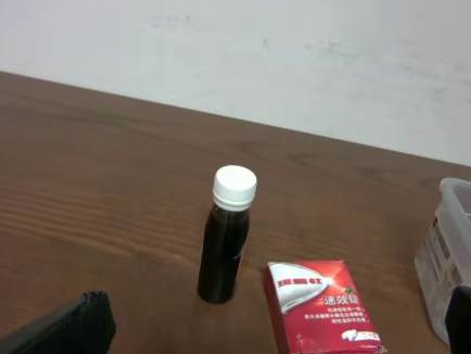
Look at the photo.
Q: Would cropping away the left half of the photo leave the red carton located at column 328, row 339 in it?
A: yes
Q: Moving sideways, through which edge could the red carton located at column 328, row 339 leave the frame only after the longer trip: left or right?
A: left
